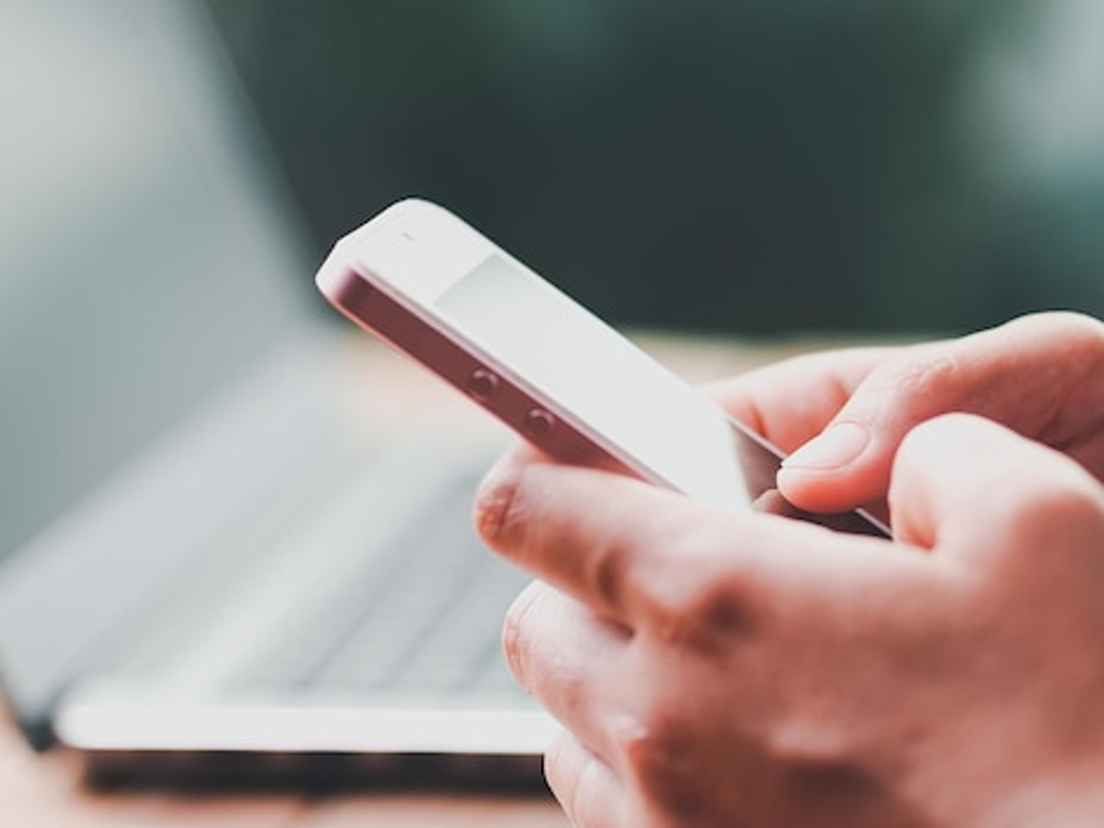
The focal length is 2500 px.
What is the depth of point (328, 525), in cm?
60.1
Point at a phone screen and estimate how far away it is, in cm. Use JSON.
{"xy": [608, 384], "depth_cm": 40.3}
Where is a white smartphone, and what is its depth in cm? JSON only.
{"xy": [547, 361], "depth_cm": 39.6}
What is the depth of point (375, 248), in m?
0.39
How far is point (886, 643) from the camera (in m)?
0.34
